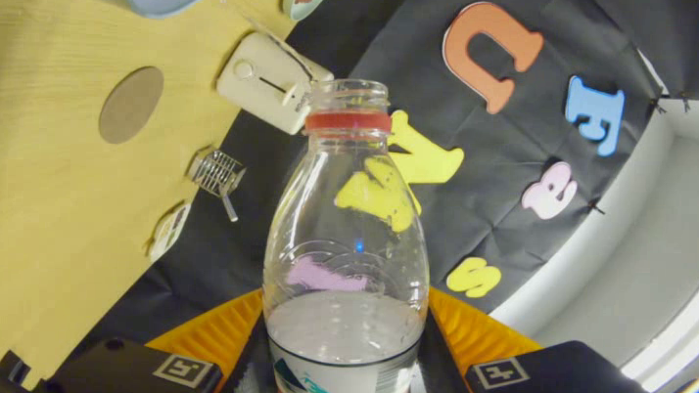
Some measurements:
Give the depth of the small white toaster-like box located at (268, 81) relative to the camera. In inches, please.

17.0

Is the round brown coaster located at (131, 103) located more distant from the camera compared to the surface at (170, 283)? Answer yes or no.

no

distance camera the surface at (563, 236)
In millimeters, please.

1166

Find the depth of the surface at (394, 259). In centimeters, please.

10.1

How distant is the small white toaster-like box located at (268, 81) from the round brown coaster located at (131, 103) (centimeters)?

21.1

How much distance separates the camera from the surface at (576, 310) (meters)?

1.668

